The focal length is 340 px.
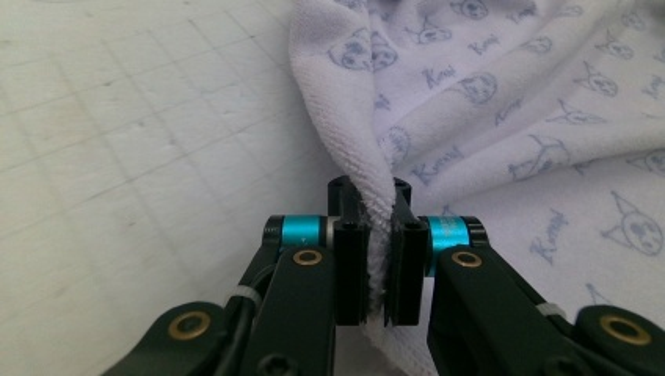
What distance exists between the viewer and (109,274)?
0.321ft

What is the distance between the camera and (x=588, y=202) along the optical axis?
14.0 cm

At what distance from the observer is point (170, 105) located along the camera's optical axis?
0.134 m

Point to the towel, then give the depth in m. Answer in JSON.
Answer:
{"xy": [502, 118], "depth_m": 0.157}

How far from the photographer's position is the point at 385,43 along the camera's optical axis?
0.171 metres

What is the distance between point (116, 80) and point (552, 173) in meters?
0.186

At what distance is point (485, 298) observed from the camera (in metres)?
0.060

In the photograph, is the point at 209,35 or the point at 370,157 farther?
the point at 209,35

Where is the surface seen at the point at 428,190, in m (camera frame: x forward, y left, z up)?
(0.118, -0.034, -0.001)

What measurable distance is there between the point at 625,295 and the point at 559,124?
8.3 centimetres

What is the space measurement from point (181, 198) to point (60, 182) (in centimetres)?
3.8

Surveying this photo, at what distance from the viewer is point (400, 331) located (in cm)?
8.5

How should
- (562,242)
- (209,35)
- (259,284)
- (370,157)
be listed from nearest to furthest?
1. (259,284)
2. (370,157)
3. (562,242)
4. (209,35)

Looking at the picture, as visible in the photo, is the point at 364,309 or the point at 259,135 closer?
the point at 364,309

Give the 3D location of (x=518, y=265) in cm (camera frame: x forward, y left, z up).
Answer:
(11.0, -6.1, -2.6)

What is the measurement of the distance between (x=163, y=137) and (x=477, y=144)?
124 millimetres

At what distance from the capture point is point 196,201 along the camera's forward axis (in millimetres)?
115

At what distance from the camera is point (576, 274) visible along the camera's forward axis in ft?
0.371
